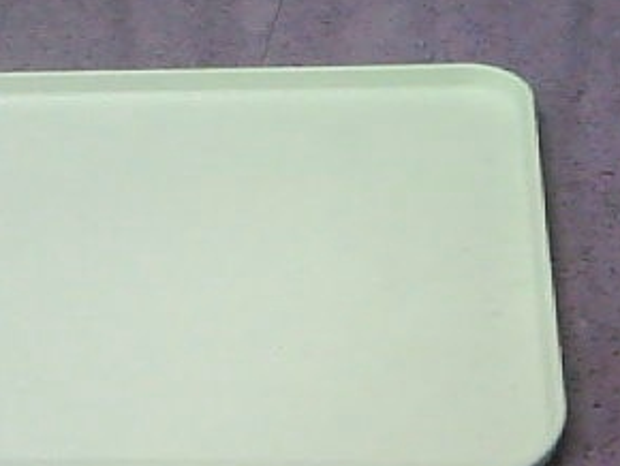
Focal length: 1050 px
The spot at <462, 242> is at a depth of 42.4 centimeters.
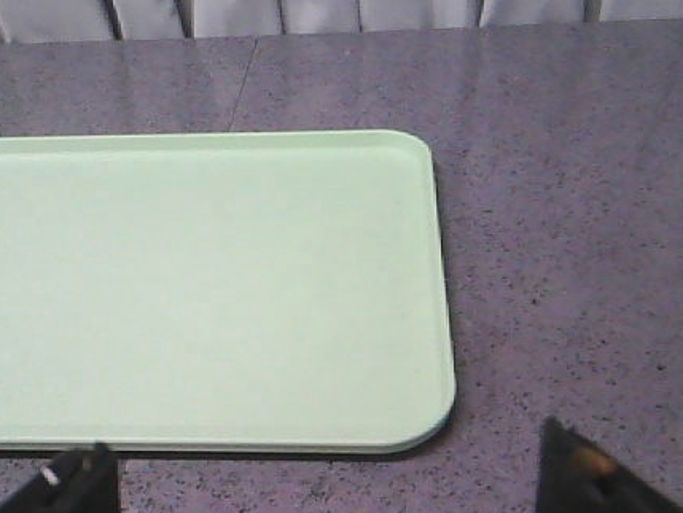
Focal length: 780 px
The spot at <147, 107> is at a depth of 59.8 centimeters.
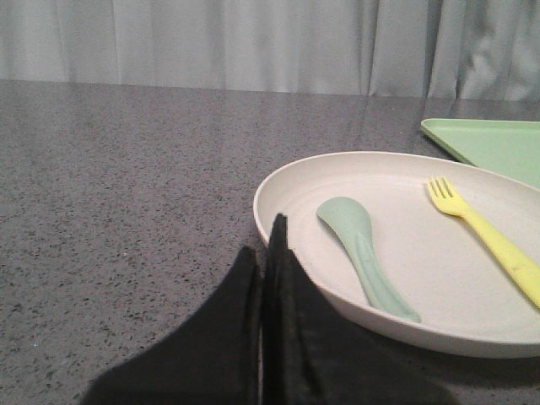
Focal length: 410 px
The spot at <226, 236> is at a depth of 28.8 centimeters.
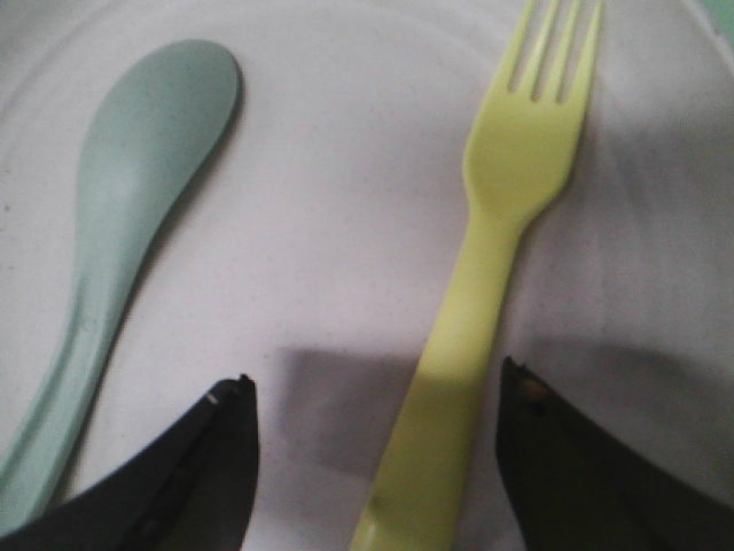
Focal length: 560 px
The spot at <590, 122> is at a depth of 14.6 centimeters.
